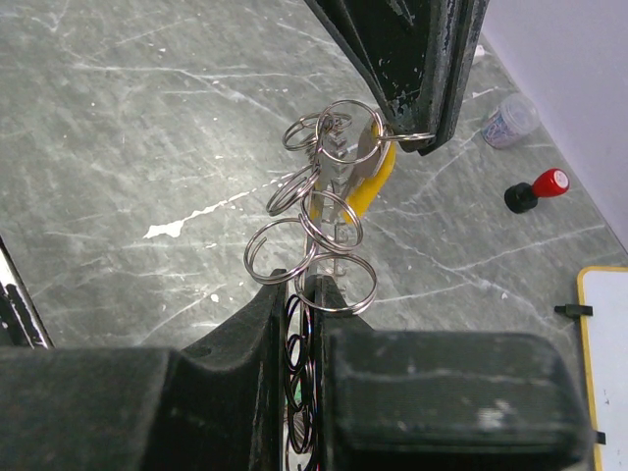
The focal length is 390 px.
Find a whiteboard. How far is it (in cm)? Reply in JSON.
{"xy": [602, 285], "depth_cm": 50.2}
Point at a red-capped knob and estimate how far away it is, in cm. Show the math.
Position in the image: (552, 183)
Opposite edges: (547, 171), (553, 196)
Size in the image = √((553 − 547)² + (196 − 171)²) = 26 px
Physical size ≈ 3.4 cm
Depth = focal length × physical size ÷ size in the image = 390 × 3.4 ÷ 26 = 51.0 cm
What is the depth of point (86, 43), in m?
0.407
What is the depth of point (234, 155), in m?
0.426
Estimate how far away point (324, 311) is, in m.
0.103
